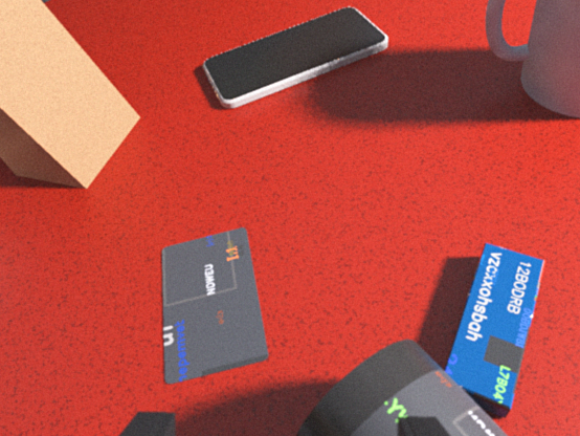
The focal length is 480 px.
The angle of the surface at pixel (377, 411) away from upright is 85 deg.
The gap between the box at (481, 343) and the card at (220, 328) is 0.08m.
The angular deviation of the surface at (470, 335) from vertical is 90 deg.
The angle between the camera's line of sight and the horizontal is 52 deg.
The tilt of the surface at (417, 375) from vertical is 59 deg.
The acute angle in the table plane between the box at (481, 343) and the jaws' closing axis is 63 deg.
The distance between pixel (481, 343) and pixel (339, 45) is 0.26m.
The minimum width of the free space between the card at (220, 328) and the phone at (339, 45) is 0.12m.
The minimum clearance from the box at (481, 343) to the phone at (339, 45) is 0.19m.
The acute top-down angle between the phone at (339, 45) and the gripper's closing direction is 23 deg.
